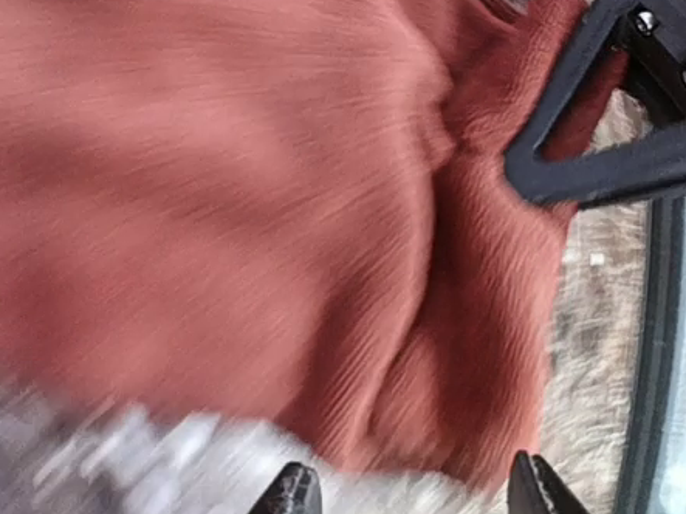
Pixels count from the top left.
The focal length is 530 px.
Query: whats the distance gripper tips -> the towel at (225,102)
Roughly is fine.
Result: 9 centimetres
